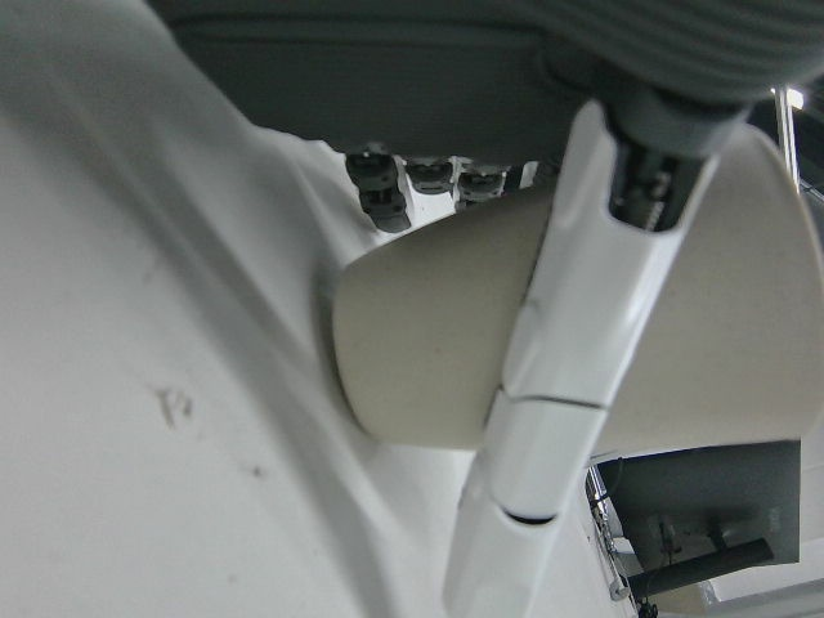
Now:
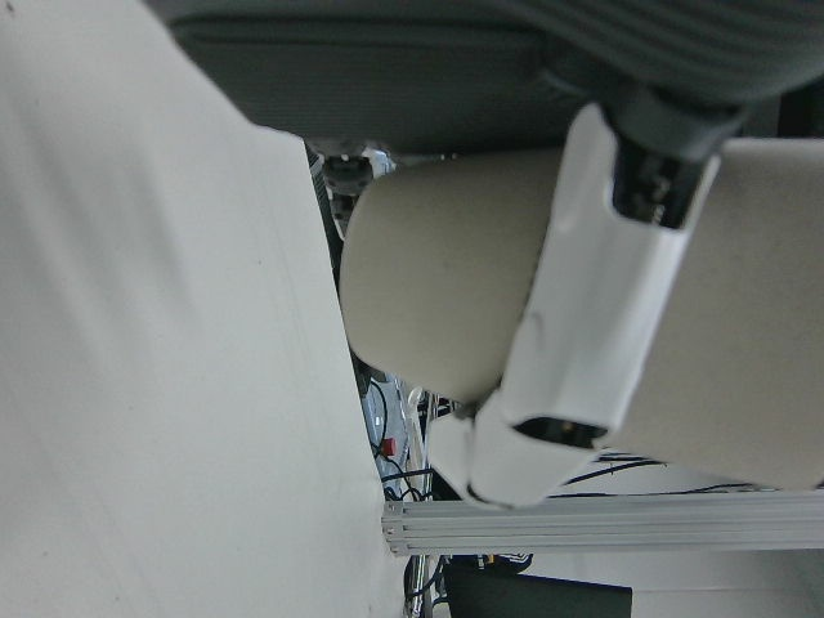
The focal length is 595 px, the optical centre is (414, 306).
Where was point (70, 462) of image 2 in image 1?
[428, 485]
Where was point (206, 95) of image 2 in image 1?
hidden
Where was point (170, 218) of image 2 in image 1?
hidden
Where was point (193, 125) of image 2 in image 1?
hidden
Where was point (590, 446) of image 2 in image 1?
on the gripper
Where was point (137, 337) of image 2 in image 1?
hidden
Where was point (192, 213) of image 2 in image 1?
hidden
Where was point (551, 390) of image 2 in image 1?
moved
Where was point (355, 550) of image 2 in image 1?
hidden
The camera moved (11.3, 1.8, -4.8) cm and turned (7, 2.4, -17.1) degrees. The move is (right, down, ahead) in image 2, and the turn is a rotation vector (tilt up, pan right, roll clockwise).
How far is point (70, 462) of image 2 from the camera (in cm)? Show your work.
In image 1: (428, 485)
Lens distortion: small
With the camera's turn undone = (428, 485) rotated by (-7, -2.4, 17.1) degrees = (337, 559)
Disparity in x = 337 - 70 = 267 px
Pixels from centre = 337 - 414 = -77 px
Depth = (focal length * move right - pixels from centre * move ahead) / disparity = (595 * 11.3 - (-77) * (-4.8)) / 267 = (6723.5 - 369.6) / 267 = 6353.9 / 267 = 23.8 cm
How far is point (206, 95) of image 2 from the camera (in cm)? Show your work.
In image 1: hidden, so can't triangulate
Depth ~ 37.3 cm
